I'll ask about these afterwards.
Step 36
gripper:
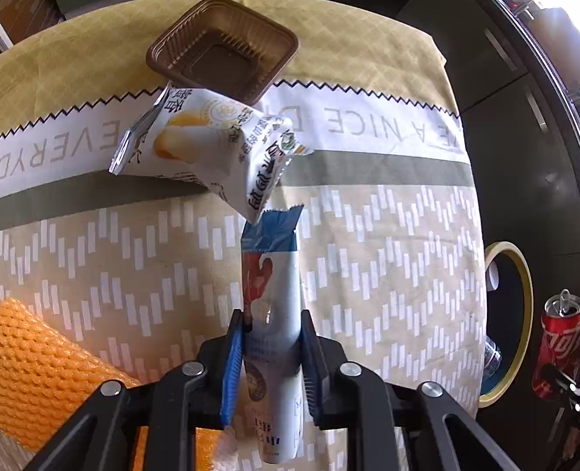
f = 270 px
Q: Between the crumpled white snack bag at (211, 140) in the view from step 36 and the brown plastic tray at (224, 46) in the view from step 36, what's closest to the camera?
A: the crumpled white snack bag
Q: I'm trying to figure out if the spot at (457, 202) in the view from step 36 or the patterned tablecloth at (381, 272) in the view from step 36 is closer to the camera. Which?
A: the patterned tablecloth at (381, 272) in the view from step 36
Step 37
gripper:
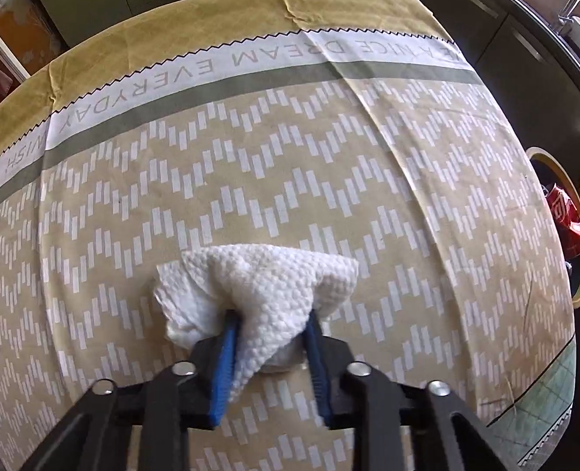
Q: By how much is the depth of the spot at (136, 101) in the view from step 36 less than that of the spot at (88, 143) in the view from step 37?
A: 21 mm
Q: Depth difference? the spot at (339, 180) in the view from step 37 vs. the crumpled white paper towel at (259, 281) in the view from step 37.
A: 45 mm
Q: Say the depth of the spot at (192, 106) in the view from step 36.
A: 104 mm
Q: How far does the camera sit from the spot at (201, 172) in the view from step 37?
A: 147 mm
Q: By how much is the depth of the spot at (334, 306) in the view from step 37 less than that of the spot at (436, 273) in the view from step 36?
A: 53 mm
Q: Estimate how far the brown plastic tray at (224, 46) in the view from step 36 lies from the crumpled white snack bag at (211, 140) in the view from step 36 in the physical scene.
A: 97 mm
